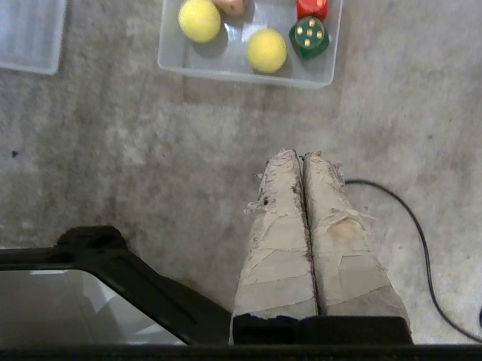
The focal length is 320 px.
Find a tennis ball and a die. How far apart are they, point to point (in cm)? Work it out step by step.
Tennis ball: pixel (198, 16), depth ≈ 49.6 cm
Die: pixel (308, 33), depth ≈ 49.1 cm
Offset in the image plane ≈ 17.0 cm
Depth offset = 49.6 − 49.1 = 0.5 cm
Total distance = √(offset in the image plane² + depth offset²) = √(17.0² + 0.5²) = 17.0 cm
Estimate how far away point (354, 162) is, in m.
0.552
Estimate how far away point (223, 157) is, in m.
0.567
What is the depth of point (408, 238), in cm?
55.4
